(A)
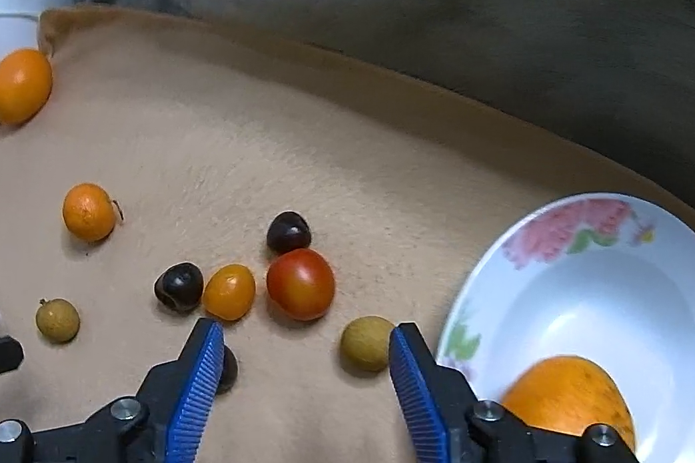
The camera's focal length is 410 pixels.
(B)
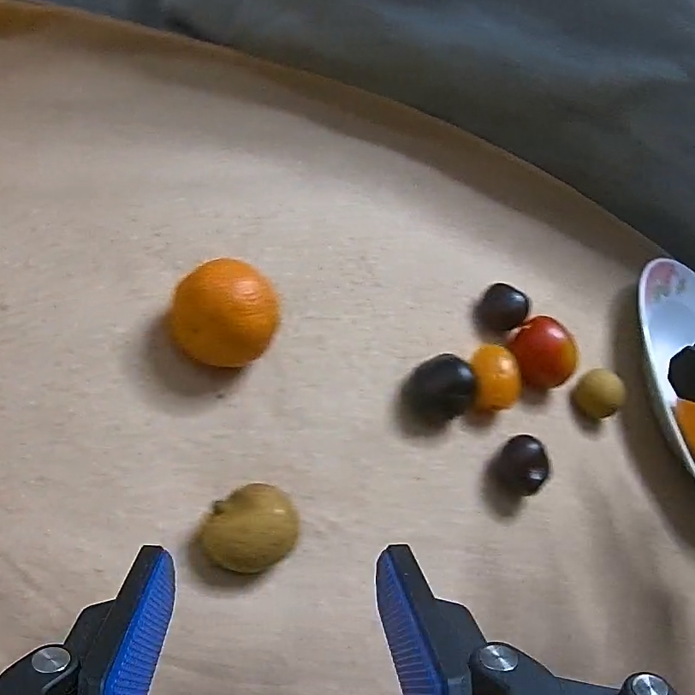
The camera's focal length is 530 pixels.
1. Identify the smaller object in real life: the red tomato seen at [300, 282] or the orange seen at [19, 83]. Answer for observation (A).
The red tomato
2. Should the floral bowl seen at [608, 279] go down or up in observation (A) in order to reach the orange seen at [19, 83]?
Up
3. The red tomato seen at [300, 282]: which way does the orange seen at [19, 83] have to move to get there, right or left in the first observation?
Right
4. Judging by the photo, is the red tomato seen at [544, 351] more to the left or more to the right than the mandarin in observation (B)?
Right
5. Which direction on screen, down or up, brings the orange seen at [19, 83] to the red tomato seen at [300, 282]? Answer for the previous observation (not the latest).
Down
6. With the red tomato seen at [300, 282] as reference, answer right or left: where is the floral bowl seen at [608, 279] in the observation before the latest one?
Right
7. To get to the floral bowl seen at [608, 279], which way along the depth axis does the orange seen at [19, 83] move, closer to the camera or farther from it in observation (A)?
Closer
